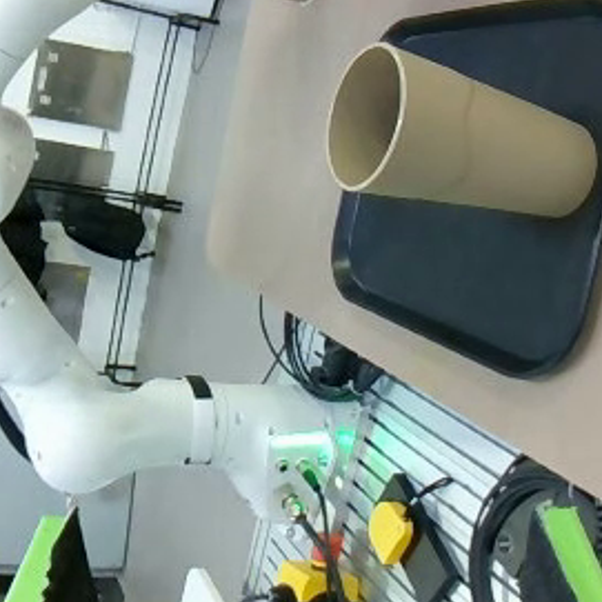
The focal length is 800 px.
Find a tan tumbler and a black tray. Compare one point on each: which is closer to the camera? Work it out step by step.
Tan tumbler: at (418, 129), depth ≈ 41.4 cm
Black tray: at (492, 285), depth ≈ 57.3 cm
Depths: 41.4 < 57.3
Closer: tan tumbler
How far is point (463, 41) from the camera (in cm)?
63.2
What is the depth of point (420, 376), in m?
0.64
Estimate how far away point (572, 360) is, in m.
0.49
